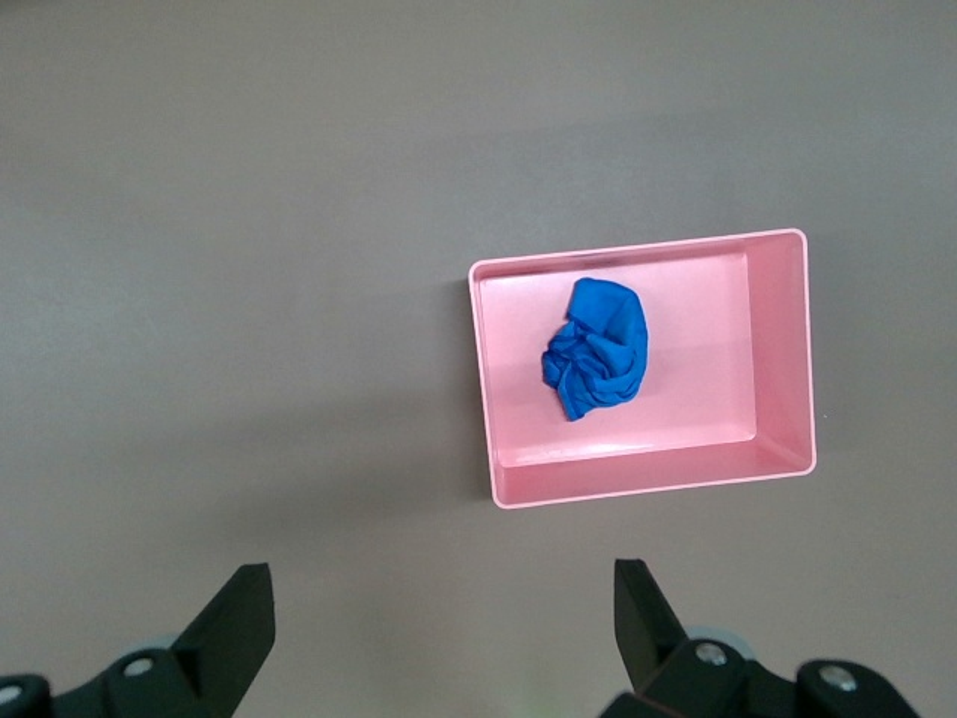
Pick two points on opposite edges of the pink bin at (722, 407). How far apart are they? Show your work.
Real span ≈ 33.0 cm
Edge pixels: (482, 386), (809, 350)
Span in pixels = sqrt((809 - 482)^2 + (386 - 350)^2) = 329 px
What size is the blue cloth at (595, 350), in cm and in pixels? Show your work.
Real span ≈ 13.4 cm
Edge pixels: (595, 280), (595, 406)
Span in pixels = 406 - 280 = 126 px
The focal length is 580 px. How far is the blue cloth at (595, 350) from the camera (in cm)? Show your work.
Depth = focal length * real span / span in pixels = 580 * 13.4 / 126 = 61.7 cm
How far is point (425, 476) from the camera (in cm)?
65.8
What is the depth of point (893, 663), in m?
0.695
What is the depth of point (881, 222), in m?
0.629
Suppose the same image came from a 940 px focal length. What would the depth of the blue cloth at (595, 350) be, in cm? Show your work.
Depth = focal length * real span / span in pixels = 940 * 13.4 / 126 = 100.0 cm
